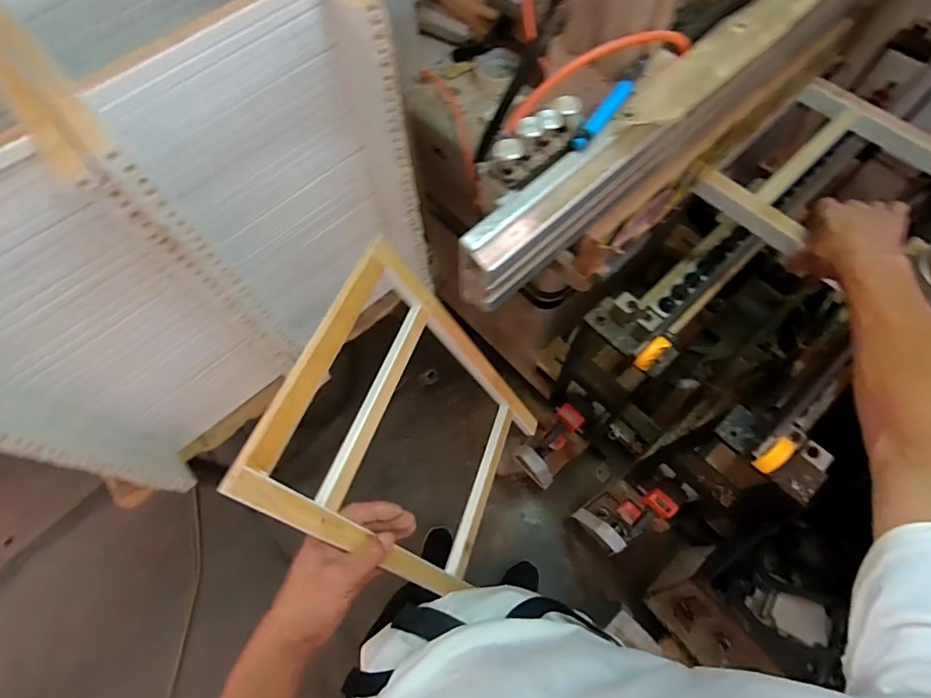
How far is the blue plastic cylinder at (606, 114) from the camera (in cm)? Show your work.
Edge pixels: (632, 80), (572, 150)
Physical span: about 7.3 cm
Span in pixels = sqrt((632 - 572)^2 + (150 - 80)^2) = 92 px
Focal length: about 470 px
Distance from the camera = focal length * physical span / span in pixels = 470 * 7.3 / 92 = 37.3 cm
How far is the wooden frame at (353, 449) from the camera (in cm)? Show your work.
Edge pixels: (386, 241), (228, 498)
Physical span: about 34.6 cm
Span in pixels = sqrt((386 - 228)^2 + (498 - 241)^2) = 302 px
Distance from the camera = focal length * physical span / span in pixels = 470 * 34.6 / 302 = 53.8 cm
